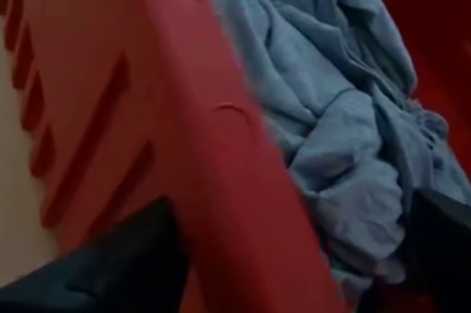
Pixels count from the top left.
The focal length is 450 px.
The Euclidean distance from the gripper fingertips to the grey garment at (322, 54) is 20 cm.
